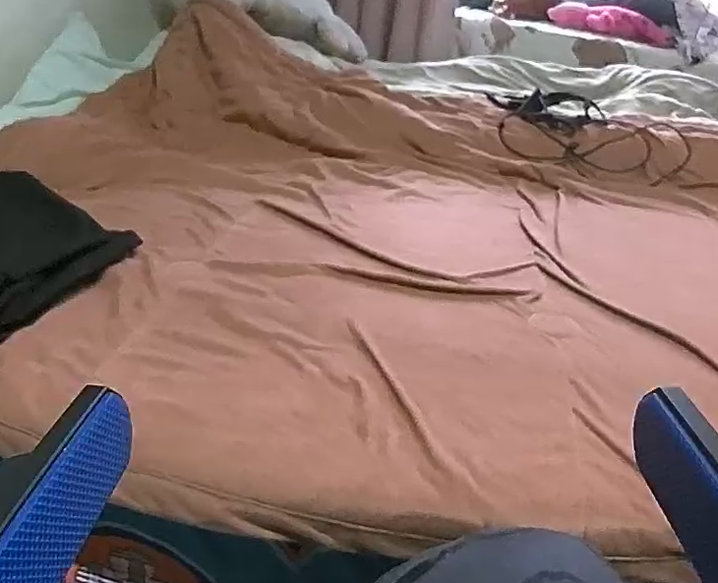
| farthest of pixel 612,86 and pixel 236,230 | pixel 612,86 |
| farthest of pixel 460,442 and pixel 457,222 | pixel 457,222 |
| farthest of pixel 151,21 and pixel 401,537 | pixel 151,21 |
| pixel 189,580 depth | 485 millimetres |
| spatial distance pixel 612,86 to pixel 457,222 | 967 millimetres |
